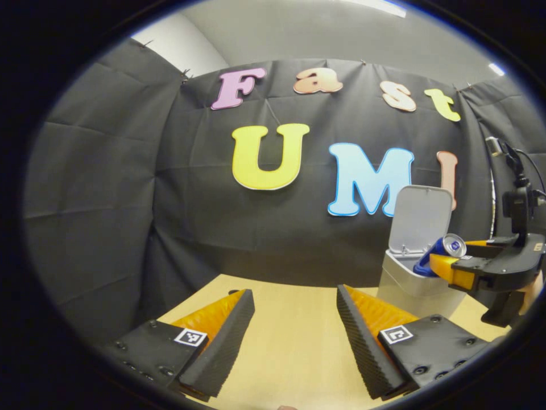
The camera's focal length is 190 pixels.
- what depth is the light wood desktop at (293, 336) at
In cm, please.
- 41.9cm
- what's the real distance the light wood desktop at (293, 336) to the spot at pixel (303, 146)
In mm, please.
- 820mm
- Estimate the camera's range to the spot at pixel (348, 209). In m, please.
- 0.710m
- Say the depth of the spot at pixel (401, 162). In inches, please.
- 26.3in
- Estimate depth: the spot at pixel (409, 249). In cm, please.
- 42.1cm
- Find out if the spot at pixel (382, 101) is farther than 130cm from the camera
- no
